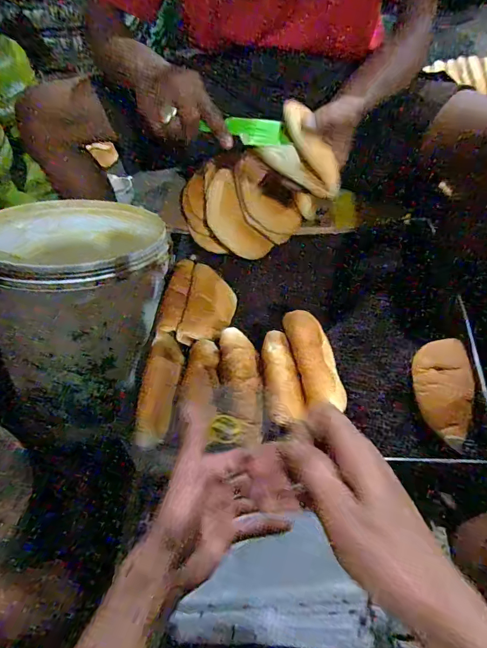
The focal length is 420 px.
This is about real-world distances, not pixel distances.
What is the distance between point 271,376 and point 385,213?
0.34m

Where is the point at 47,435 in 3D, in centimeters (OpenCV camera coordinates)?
(-27.2, 15.5, 59.1)

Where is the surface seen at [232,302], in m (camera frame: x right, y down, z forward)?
(-0.017, -0.035, 0.659)

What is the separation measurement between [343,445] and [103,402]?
0.47 meters

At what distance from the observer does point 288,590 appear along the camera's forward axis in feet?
1.52

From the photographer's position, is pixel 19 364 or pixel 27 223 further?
pixel 27 223

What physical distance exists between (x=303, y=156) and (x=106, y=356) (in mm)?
390

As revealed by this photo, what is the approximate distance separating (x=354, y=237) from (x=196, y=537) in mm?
530

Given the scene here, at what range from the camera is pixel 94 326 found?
1.947 ft

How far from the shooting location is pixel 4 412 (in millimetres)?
549

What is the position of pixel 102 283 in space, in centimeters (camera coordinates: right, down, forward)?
(-19.2, -5.5, 57.4)

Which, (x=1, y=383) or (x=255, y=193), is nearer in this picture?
(x=1, y=383)

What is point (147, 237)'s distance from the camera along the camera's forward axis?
891mm

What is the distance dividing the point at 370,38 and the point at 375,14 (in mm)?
30

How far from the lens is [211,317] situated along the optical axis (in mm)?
635

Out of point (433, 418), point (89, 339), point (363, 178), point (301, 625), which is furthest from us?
point (363, 178)

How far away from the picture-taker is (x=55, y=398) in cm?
58.7

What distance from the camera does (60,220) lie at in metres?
0.74

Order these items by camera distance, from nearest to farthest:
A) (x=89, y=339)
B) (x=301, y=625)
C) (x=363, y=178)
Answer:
(x=301, y=625), (x=89, y=339), (x=363, y=178)

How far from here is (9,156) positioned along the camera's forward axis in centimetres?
92.1

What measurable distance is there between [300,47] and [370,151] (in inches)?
7.98

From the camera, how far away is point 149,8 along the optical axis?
0.65 metres
